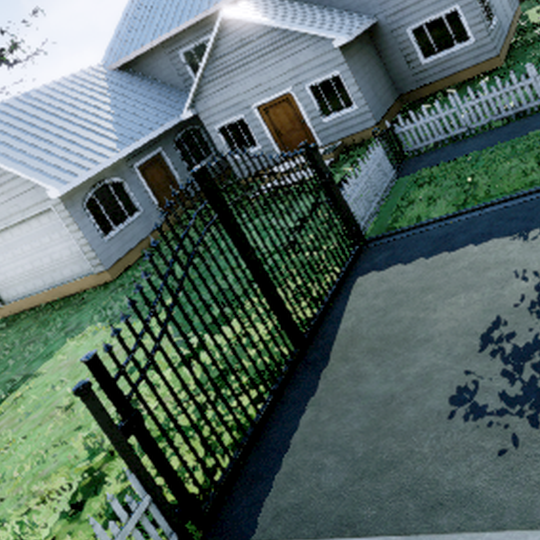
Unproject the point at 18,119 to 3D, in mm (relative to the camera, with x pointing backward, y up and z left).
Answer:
(-21083, 5215, 8399)

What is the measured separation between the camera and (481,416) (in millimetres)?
7091

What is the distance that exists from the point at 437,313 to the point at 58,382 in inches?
359

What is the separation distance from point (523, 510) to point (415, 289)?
472 centimetres

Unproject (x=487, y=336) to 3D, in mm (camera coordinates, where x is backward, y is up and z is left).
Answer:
(-8157, -840, -2894)

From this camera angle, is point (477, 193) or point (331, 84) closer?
point (477, 193)

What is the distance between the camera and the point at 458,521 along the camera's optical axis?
623 centimetres

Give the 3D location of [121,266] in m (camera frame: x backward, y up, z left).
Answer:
(-20.61, 0.33, 4.65)

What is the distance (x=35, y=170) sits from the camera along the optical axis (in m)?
19.1

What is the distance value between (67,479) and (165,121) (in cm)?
1474

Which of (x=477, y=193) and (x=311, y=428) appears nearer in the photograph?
(x=311, y=428)

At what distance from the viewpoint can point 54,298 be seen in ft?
72.2

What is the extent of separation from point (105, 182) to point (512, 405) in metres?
16.5

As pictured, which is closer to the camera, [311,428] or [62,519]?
[311,428]

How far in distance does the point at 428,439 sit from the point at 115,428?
346 cm

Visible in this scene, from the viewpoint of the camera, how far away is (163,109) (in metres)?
23.3

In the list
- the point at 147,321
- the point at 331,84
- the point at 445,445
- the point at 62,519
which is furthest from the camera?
the point at 331,84

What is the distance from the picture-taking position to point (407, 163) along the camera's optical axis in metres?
15.7

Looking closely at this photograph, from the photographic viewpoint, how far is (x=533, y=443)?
6.39m

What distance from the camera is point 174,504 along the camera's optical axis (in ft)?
29.9

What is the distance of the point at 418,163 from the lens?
1526 cm

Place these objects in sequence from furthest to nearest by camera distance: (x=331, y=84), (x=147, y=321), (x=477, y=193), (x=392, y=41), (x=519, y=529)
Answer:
(x=392, y=41)
(x=331, y=84)
(x=477, y=193)
(x=147, y=321)
(x=519, y=529)

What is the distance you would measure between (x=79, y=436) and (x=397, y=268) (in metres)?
6.16
